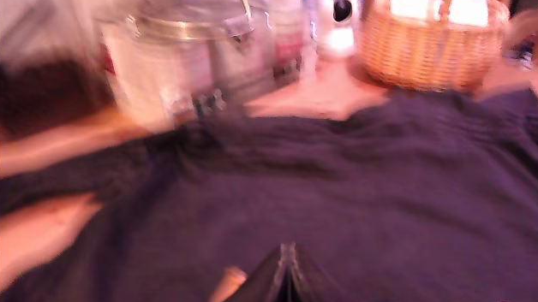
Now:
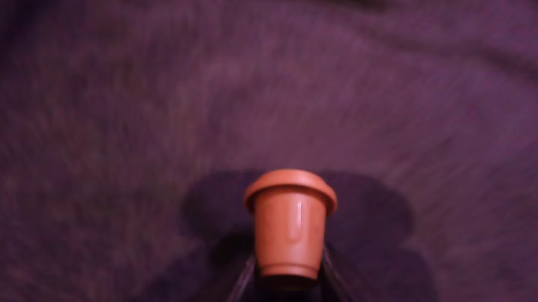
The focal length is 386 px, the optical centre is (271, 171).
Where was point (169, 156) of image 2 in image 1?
[202, 261]
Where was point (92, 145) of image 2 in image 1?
[171, 256]
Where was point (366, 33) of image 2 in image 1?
[324, 194]
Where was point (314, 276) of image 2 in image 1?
on the gripper
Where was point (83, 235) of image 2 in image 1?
[161, 293]
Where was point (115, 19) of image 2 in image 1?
[191, 195]
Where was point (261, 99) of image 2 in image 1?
[253, 234]
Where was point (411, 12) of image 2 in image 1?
[356, 180]
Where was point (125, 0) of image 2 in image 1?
[197, 185]
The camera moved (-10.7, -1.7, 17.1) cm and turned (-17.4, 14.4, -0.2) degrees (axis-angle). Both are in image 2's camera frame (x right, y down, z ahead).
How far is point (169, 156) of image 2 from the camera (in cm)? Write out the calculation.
Same point in image 1: (202, 261)
Lens distortion: small
Without the rotation = (202, 261) rotated by (17.4, -14.4, 0.2) degrees = (97, 143)
Shift in x = 97 - 169 = -72 px
Pixels from centre = 97 - 271 = -174 px
Depth = (focal length * move right - pixels from centre * move ahead) / shift = (386 * (-10.7) - (-174) * 17.1) / (-72) = (-4130.2 - (-2975.4)) / (-72) = -1154.8 / (-72) = 16.0 cm
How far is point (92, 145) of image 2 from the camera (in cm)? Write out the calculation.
Same point in image 1: (171, 256)
Lens distortion: small
Without the rotation = (171, 256) rotated by (17.4, -14.4, 0.2) degrees = (60, 139)
Shift in x = 60 - 92 = -32 px
Pixels from centre = 60 - 271 = -211 px
Depth = (focal length * move right - pixels from centre * move ahead) / shift = (386 * (-10.7) - (-211) * 17.1) / (-32) = (-4130.2 - (-3608.1)) / (-32) = -522.1 / (-32) = 16.3 cm
